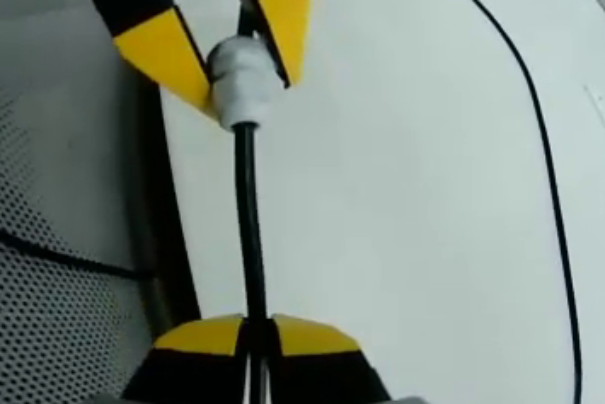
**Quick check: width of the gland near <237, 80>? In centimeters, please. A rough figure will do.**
2 centimeters.

